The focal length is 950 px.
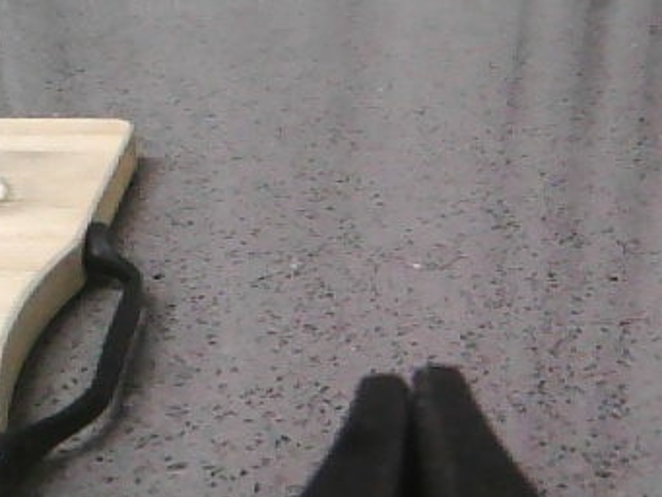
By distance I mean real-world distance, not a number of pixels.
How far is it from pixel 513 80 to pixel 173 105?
0.170 m

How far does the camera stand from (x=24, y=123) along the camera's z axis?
38.0 centimetres

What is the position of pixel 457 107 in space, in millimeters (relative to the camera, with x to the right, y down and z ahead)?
(60, -67, 444)

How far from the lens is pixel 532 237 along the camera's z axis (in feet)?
1.084

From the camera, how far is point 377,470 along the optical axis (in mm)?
91

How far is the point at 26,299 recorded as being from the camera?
10.58 inches

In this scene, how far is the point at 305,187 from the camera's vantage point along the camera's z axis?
0.369 meters

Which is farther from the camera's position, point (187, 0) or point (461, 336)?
point (187, 0)

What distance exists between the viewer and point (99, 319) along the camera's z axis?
291mm

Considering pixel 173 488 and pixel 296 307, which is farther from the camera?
pixel 296 307

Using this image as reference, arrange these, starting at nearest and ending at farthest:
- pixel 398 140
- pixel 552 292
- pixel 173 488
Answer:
pixel 173 488 < pixel 552 292 < pixel 398 140

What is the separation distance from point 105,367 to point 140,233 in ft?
0.309

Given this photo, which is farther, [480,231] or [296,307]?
[480,231]

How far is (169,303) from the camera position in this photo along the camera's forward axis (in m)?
0.298

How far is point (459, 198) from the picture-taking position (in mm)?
359

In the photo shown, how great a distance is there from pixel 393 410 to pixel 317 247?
225mm

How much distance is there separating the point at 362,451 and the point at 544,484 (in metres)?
0.145

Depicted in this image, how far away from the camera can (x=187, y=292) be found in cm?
30.4

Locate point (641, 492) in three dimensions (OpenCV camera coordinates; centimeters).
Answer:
(7.3, 5.7, 22.4)

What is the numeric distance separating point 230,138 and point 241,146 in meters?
0.011

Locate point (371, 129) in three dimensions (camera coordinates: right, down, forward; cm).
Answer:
(1.8, -5.3, 42.0)

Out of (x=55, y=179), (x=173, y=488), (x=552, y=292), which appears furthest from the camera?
(x=55, y=179)

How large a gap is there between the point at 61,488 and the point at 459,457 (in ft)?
0.525
